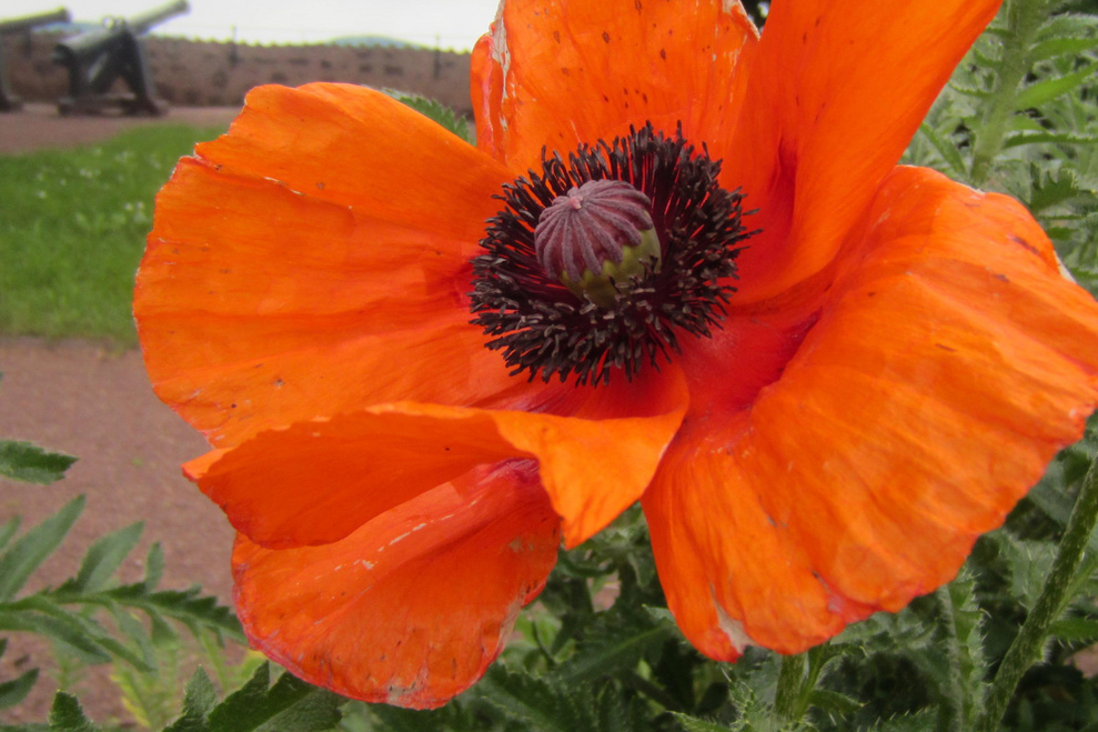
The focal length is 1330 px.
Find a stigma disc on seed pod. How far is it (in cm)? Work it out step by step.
Location: (597, 240)
Edge pixels: (550, 277), (646, 196)
Apparent span = √((646 − 550)² + (277 − 196)²) = 126 px
Actual span ≈ 2.3 cm
Distance = focal length × actual span ÷ apparent span = 1330 × 2.3 ÷ 126 = 24.3 cm
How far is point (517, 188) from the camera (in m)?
0.265
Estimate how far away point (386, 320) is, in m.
0.261
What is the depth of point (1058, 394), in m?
0.172
